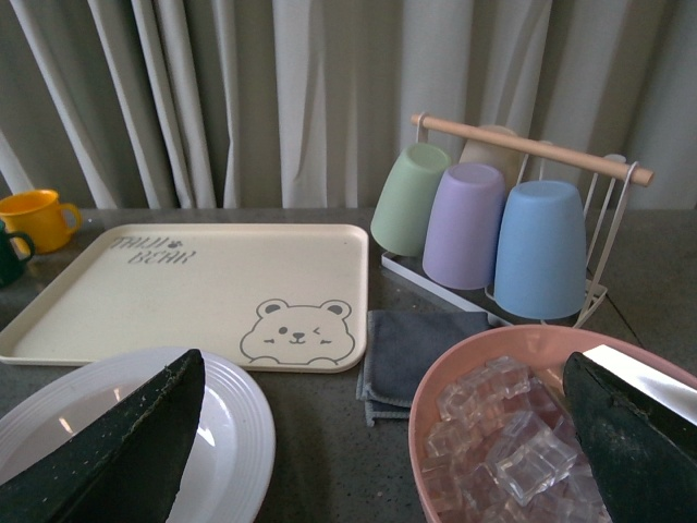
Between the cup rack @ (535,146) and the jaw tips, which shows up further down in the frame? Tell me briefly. In the frame, the jaw tips appear further down.
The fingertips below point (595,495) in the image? No.
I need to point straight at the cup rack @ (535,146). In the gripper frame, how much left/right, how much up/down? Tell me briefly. You'd move 172 mm to the right and 39 mm down.
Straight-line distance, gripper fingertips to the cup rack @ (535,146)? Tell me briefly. The cup rack @ (535,146) sits 389 mm from the gripper's fingertips.
